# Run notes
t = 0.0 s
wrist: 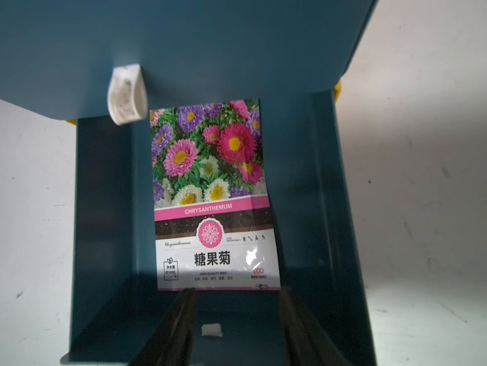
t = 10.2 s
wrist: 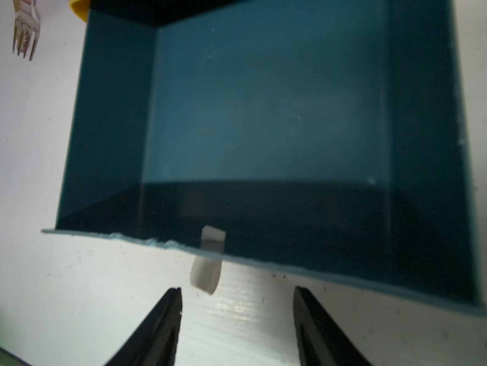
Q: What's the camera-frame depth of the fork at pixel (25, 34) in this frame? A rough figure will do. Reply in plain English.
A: The z-distance from the camera to the fork at pixel (25, 34) is 0.30 meters.
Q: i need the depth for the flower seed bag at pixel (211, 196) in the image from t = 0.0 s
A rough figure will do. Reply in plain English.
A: The picture puts the flower seed bag at pixel (211, 196) in the image from t = 0.0 s at a depth of 0.19 meters.
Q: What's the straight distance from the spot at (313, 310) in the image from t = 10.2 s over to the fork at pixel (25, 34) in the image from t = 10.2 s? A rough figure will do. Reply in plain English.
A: Going straight from the spot at (313, 310) in the image from t = 10.2 s to the fork at pixel (25, 34) in the image from t = 10.2 s covers 0.50 meters.
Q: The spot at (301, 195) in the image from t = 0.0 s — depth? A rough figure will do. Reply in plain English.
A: In camera coordinates, the spot at (301, 195) in the image from t = 0.0 s has a depth of 0.17 meters.
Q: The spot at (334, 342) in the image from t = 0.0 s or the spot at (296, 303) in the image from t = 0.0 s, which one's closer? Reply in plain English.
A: Out of the spot at (296, 303) in the image from t = 0.0 s and the spot at (334, 342) in the image from t = 0.0 s, closest to the camera is the spot at (296, 303) in the image from t = 0.0 s.
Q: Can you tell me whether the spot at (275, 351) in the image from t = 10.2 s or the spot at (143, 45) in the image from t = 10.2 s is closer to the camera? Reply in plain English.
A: Out of the spot at (275, 351) in the image from t = 10.2 s and the spot at (143, 45) in the image from t = 10.2 s, closest to the camera is the spot at (275, 351) in the image from t = 10.2 s.
